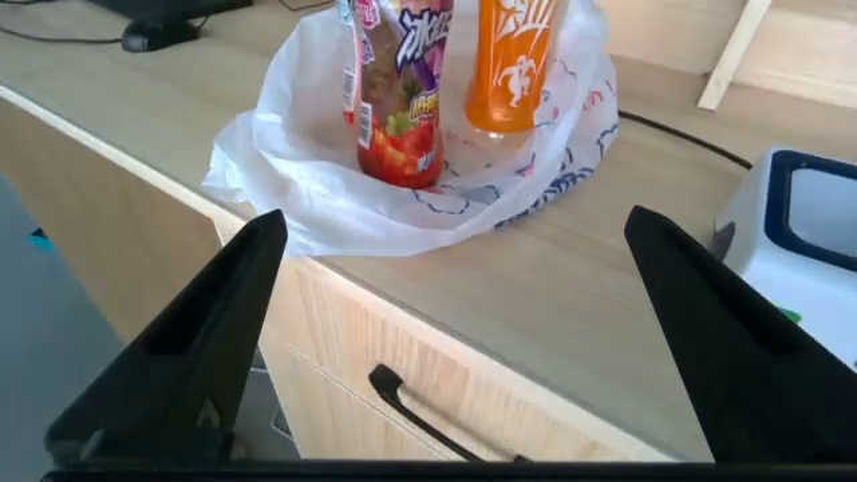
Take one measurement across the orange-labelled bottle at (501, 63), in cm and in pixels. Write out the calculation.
Actual size ≈ 5.8 cm
Endpoints: (475, 60), (545, 69)
Size in pixels = √((545 − 475)² + (69 − 60)²) = 71 px
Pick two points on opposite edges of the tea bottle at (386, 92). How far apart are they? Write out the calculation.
Actual size ≈ 5.6 cm
Endpoints: (356, 91), (439, 94)
Size in pixels = √((439 − 356)² + (94 − 91)²) = 83 px
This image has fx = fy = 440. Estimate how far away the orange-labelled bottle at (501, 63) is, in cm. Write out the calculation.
Depth = focal length × actual size ÷ size in pixels = 440 × 5.8 ÷ 71 = 35.9 cm
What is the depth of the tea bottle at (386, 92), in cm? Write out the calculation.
Depth = focal length × actual size ÷ size in pixels = 440 × 5.6 ÷ 83 = 29.7 cm
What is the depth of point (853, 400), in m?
0.066
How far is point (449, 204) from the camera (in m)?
0.286
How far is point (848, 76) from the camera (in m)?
0.485
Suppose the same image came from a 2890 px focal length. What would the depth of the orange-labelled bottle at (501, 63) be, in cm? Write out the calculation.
Depth = focal length × actual size ÷ size in pixels = 2890 × 5.8 ÷ 71 = 236.1 cm
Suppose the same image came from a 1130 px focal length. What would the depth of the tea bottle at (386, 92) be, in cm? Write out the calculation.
Depth = focal length × actual size ÷ size in pixels = 1130 × 5.6 ÷ 83 = 76.2 cm
